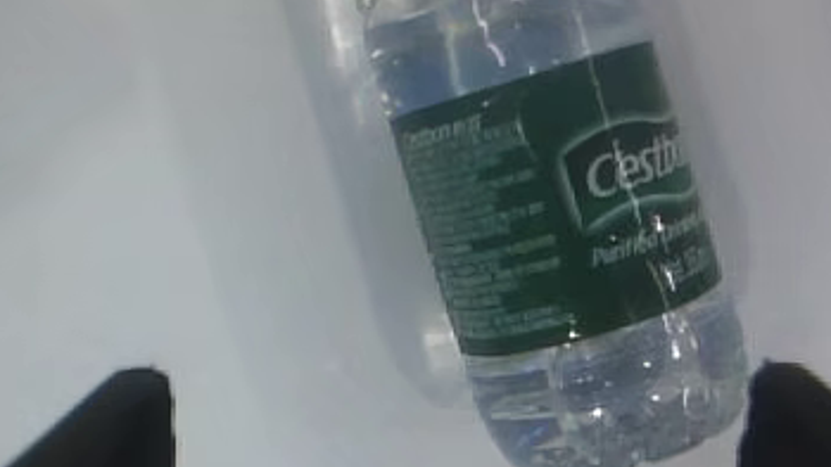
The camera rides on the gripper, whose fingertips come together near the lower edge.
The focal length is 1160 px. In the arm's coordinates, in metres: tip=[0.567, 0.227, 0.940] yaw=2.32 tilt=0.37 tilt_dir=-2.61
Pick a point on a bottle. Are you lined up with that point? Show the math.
Bottle: pixel (525, 103)
Going straight down, the gripper lands at: (390, 264)
Offset right in the image ≈ 0.024 m
Offset up in the image ≈ 0.039 m
Image right, in the arm's axes = (cos(yaw), sin(yaw)) = (cos(2.32), sin(2.32)) = (-0.681, 0.732)
Image up, in the arm's axes = (-sin(yaw), cos(yaw)) = (-0.732, -0.681)
Move = offset right × image right + offset up × image up = 0.024 × (-0.681, 0.732) + 0.039 × (-0.732, -0.681) = (-0.045, -0.009) m
Goal = tip + move = (0.567, 0.227) + (-0.045, -0.009) = (0.522, 0.218) m
Distance to move = √((-0.045)² + (-0.009)²) = 0.046 m
Lined up (within 0.02 m)? 0.046 ≥ 0.02, so no
